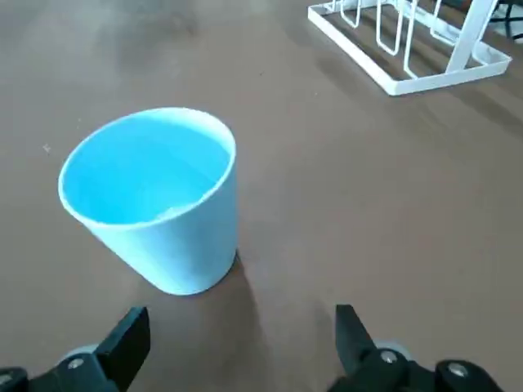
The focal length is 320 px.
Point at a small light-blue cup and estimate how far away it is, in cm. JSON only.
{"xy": [156, 204], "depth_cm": 19.7}
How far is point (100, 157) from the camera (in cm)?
15.5
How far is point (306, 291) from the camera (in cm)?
18.2
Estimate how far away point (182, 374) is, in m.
0.16
